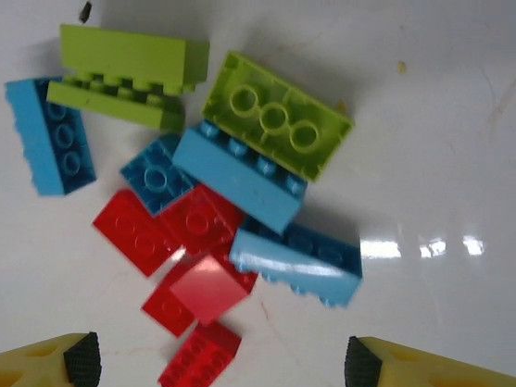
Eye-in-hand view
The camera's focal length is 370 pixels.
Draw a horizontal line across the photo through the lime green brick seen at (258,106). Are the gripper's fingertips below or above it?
below
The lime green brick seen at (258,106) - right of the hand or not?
yes
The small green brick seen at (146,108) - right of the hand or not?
no
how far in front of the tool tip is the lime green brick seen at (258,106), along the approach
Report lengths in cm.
10.2
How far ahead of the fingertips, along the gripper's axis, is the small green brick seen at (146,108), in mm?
107
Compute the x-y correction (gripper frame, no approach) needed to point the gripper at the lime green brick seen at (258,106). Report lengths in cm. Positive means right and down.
1.6, -4.5
